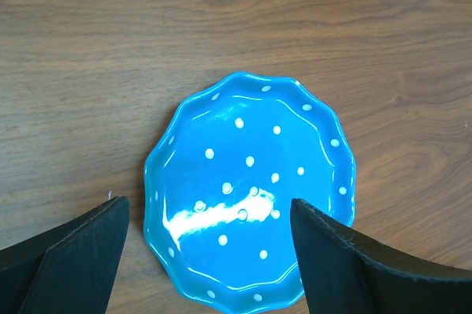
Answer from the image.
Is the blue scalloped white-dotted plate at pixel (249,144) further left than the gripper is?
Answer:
No
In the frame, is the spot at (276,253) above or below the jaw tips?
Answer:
Below
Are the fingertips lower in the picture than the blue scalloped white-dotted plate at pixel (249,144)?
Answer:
Yes
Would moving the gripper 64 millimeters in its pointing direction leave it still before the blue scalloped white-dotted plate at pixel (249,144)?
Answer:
Yes
